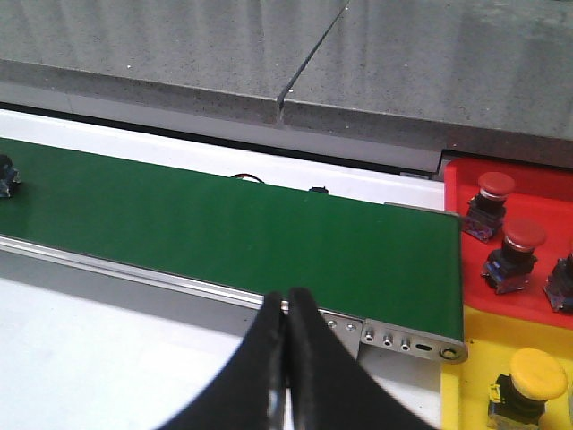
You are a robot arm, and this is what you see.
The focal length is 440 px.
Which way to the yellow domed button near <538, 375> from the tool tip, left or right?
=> right
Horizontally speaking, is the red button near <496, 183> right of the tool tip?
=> yes
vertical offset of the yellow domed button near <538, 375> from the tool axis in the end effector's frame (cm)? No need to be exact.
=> down: 15
